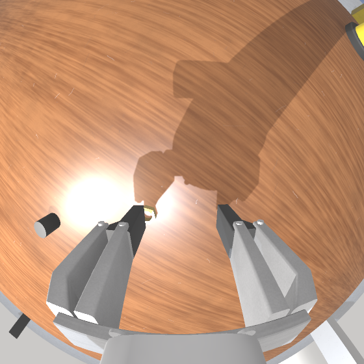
Okay, the cap at <47, 225> versus pixel <43, 270>: which one's closer to the camera?
=> The cap at <47, 225>.
Where along the depth axis is the nut at <153, 213>, counting from the camera? Answer in cm. No need to be exact.
=> 16 centimetres.
Guess how far pixel <94, 190> is from the lens. Answer in cm. No need to be exact.
=> 16 centimetres.
How far is pixel <110, 30> from me, looking through this camera? Answer in cm. No need to be exact.
=> 13 centimetres.
What depth does the camera see pixel <229, 5> at? Answer in cm. No need to be exact.
=> 12 centimetres.
